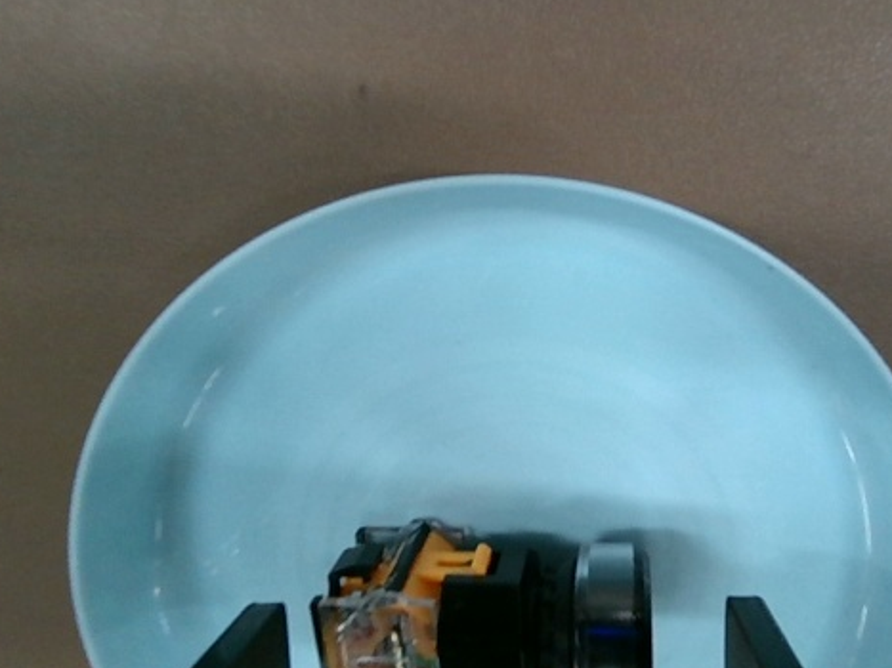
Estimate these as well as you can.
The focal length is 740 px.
the light blue plate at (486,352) lateral offset from jaws (centimetres; positive means right) ... -0.5
EE-frame vertical error the light blue plate (centimetres; positive means down) ... -5.9
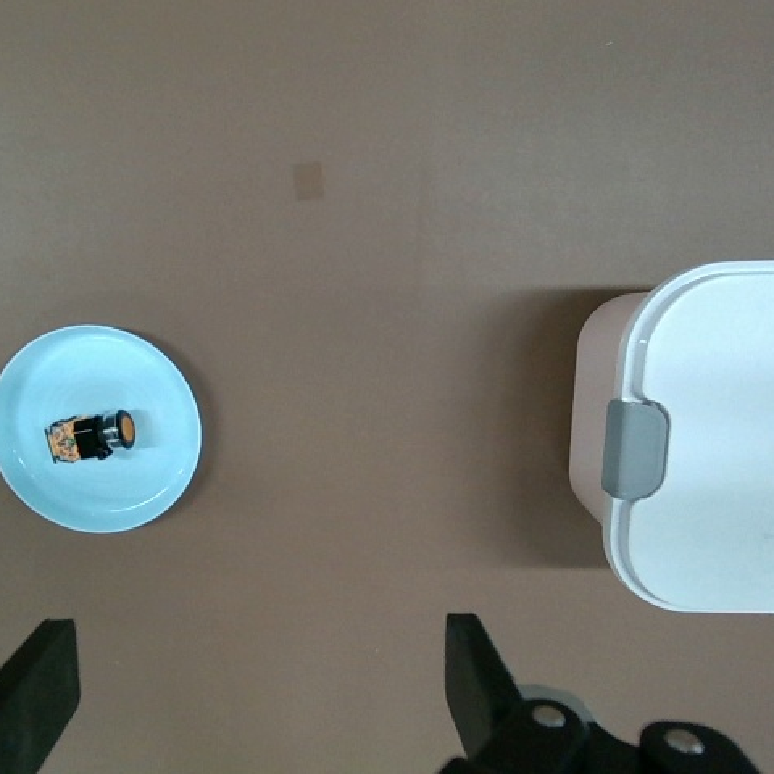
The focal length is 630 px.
the light blue plate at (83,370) lateral offset from jaws (centimetres; count right as positive) ... -18.6
EE-frame vertical error the light blue plate (centimetres; count down as positive) ... -4.9
